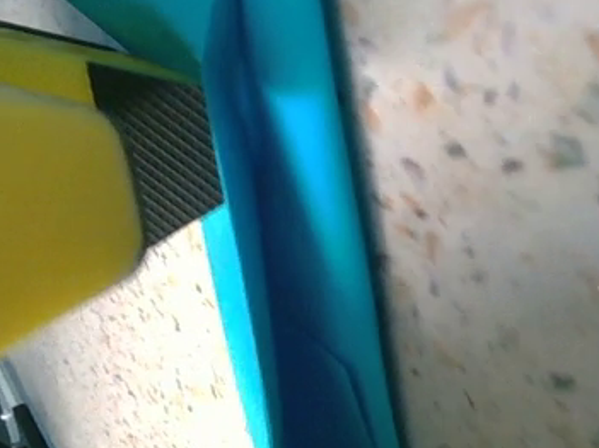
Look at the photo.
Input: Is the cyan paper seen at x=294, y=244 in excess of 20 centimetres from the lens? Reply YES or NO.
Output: NO
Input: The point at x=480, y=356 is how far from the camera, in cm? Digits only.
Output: 7
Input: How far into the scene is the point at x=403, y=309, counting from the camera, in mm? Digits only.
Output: 74
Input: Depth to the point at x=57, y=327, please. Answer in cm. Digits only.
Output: 27
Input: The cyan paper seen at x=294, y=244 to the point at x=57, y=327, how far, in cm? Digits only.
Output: 22
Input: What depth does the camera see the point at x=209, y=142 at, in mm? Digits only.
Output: 94
